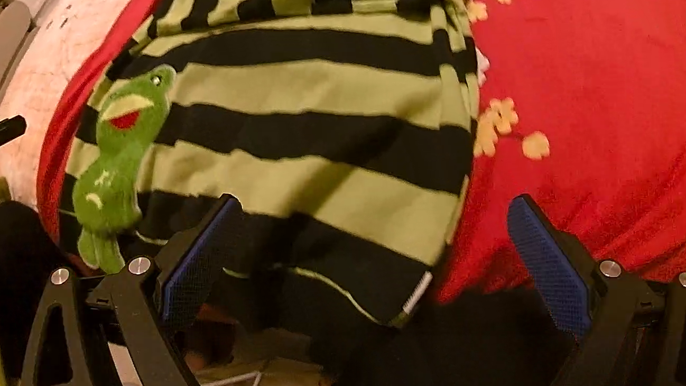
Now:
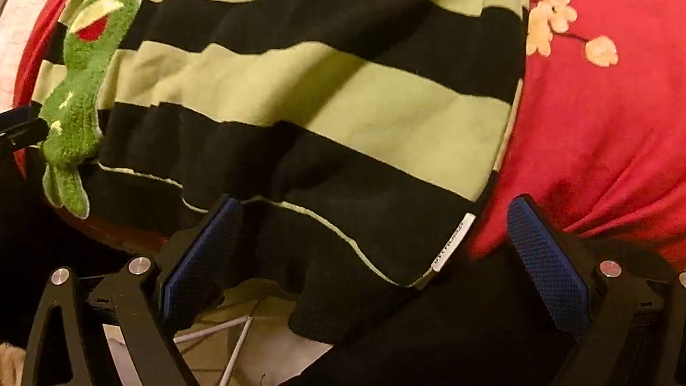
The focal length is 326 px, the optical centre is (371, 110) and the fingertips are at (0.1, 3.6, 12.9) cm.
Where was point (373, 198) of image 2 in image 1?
[362, 264]
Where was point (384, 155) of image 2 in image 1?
[370, 234]
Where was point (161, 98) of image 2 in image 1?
[198, 190]
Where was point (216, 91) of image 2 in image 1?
[245, 189]
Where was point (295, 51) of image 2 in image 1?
[303, 161]
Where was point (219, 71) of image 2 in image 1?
[244, 172]
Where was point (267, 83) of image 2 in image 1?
[284, 185]
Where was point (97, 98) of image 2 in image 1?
[136, 182]
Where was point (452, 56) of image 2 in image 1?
[417, 162]
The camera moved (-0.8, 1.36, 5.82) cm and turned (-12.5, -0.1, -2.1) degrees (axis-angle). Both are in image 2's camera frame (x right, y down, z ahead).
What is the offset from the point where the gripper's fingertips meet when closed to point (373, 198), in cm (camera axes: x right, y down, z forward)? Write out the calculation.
Same point in image 1: (362, 264)
Lens distortion: too large to triangulate
Depth ≈ 13.3 cm
Right of the camera = (x − centre x) × depth ÷ focal length = (373 − 371) × 13.3 ÷ 326 = 0.1 cm
Down from the camera = (y − centre y) × depth ÷ focal length = (198 − 110) × 13.3 ÷ 326 = 3.6 cm
From the fingertips = (right, down, depth) − fingertips = (0.1, 3.6, 13.3) − (0.1, 3.6, 12.9) = (0.0, 0.0, 0.4) cm
Between the fingers? yes
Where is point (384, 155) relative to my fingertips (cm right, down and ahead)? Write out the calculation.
Same point in image 1: (370, 234)
Lens distortion: too large to triangulate
Depth ≈ 13.9 cm
Right of the camera = (x − centre x) × depth ÷ focal length = (384 − 371) × 13.9 ÷ 326 = 0.6 cm
Down from the camera = (y − centre y) × depth ÷ focal length = (155 − 110) × 13.9 ÷ 326 = 1.9 cm
From the fingertips = (right, down, depth) − fingertips = (0.6, 1.9, 13.9) − (0.1, 3.6, 12.9) = (0.5, -1.7, 1.0) cm
Between the fingers? maybe
